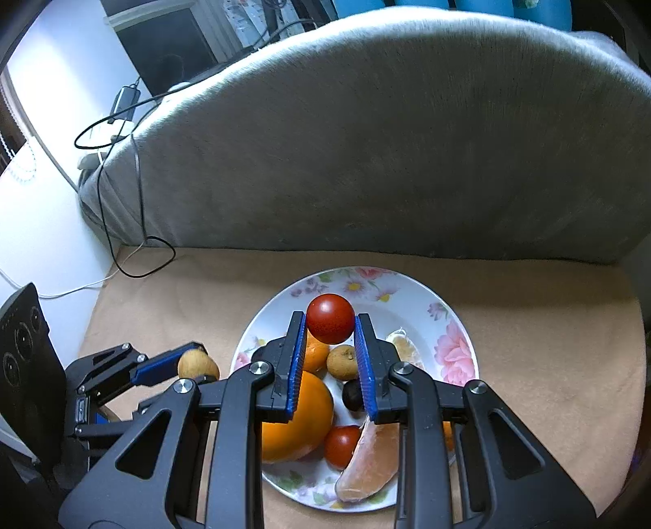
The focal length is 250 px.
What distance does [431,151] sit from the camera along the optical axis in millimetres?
126

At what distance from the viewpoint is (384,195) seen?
0.548ft

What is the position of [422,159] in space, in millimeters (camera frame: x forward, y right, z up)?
(133, 56, 57)

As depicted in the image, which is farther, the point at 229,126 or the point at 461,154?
the point at 229,126

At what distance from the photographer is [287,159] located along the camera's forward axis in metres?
0.162

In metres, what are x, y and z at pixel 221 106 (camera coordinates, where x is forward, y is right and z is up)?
(0.132, -0.069, 0.099)

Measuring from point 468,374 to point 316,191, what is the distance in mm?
160

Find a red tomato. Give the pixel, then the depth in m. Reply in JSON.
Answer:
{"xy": [330, 318], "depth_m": 0.111}

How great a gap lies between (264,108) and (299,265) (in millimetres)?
158

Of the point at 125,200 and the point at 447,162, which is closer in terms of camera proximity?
the point at 447,162

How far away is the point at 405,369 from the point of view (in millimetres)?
75

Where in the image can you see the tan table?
[549,346]

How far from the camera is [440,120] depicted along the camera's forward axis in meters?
0.108

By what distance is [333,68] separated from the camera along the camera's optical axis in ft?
0.328

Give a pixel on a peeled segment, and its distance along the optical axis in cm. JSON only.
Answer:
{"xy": [368, 468], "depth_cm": 9.9}

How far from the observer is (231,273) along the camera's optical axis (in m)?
0.278

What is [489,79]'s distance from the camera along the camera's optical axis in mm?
77

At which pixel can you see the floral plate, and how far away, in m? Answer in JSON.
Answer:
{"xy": [455, 326], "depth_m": 0.135}

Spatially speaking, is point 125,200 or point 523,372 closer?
point 523,372

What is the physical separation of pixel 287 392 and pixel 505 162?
15.6 centimetres

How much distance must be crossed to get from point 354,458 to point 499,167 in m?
0.185
